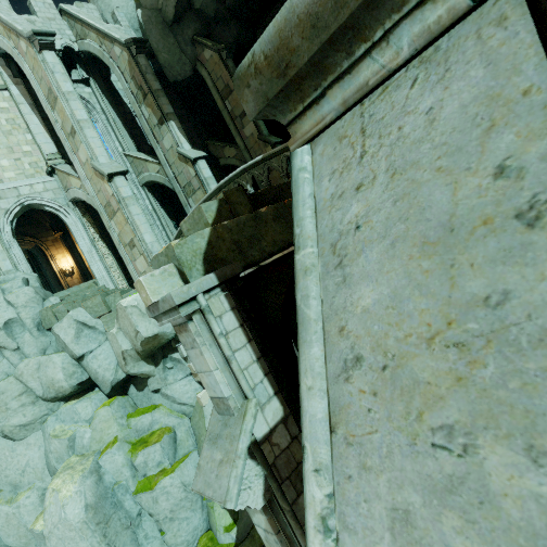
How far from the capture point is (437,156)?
78 cm

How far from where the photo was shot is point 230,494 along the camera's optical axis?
3876 millimetres

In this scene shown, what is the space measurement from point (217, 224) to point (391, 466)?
14.8ft

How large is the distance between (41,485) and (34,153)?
1593 cm

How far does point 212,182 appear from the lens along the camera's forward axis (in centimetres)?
1697

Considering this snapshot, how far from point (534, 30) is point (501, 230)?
394mm

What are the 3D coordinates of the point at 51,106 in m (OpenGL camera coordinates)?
(-9.79, 7.37, -15.18)

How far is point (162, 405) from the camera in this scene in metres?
15.0

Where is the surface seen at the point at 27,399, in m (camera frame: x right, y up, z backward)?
(-10.53, -5.41, -14.95)

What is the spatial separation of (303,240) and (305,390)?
44cm

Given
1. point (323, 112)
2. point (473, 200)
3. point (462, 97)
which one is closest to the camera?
point (473, 200)

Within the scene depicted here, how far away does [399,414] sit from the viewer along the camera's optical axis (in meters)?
0.75

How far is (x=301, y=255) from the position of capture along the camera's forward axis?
1060 mm

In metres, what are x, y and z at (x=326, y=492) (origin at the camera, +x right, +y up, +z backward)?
(0.13, -0.53, -0.86)

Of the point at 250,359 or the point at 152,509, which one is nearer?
the point at 250,359

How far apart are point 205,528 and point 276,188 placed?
1414cm

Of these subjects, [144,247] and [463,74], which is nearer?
[463,74]

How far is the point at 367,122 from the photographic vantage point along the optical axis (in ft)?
3.22

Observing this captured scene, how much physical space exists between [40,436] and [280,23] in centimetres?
1897

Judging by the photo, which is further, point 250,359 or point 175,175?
point 175,175

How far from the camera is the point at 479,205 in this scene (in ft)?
2.27

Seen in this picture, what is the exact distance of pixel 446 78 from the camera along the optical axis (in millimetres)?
799

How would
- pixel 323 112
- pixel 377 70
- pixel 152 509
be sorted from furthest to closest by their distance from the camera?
pixel 152 509 > pixel 323 112 > pixel 377 70
